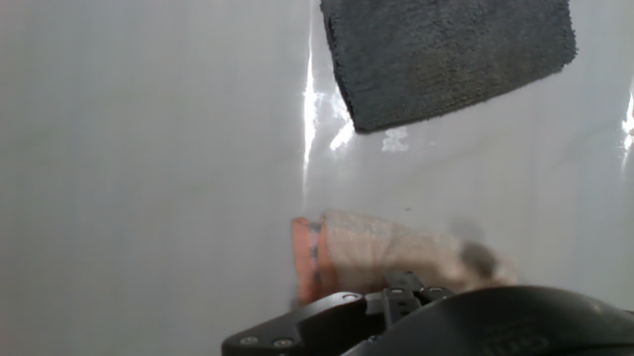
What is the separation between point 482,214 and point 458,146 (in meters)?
0.063

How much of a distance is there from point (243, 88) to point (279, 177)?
3.37 inches

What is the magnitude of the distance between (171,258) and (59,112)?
164mm

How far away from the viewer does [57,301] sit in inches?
15.78

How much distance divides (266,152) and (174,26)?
13.9 cm

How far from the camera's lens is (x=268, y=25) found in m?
0.398

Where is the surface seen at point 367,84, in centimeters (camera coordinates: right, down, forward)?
(3.5, -7.6, 35.8)

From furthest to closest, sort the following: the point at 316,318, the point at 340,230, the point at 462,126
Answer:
1. the point at 462,126
2. the point at 340,230
3. the point at 316,318

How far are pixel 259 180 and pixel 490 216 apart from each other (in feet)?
0.680

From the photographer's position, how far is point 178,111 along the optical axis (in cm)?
39.9

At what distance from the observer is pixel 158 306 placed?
39.9cm

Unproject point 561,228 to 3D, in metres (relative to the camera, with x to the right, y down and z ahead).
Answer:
(0.209, 0.043, 0.395)

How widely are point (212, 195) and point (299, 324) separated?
30.0 cm

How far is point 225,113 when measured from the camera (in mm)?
398

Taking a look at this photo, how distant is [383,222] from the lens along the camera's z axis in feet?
1.241

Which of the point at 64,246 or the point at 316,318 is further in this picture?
the point at 64,246

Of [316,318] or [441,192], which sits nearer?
[316,318]

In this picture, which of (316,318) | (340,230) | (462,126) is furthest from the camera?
(462,126)

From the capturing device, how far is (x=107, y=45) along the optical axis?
0.400 metres

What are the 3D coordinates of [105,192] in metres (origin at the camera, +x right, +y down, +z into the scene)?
(-0.194, 0.011, 0.400)

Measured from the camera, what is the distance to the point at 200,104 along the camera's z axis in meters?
0.399

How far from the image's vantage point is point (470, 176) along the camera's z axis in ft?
1.301

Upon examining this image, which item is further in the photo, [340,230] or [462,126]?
[462,126]
